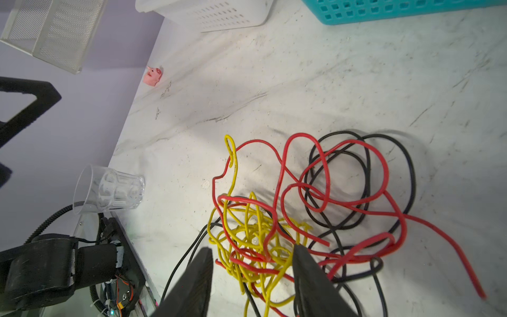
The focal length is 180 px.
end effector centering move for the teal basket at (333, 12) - 8.6 cm to the right, 12.5 cm up
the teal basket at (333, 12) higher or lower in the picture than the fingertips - higher
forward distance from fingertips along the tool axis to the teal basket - 15.5 cm
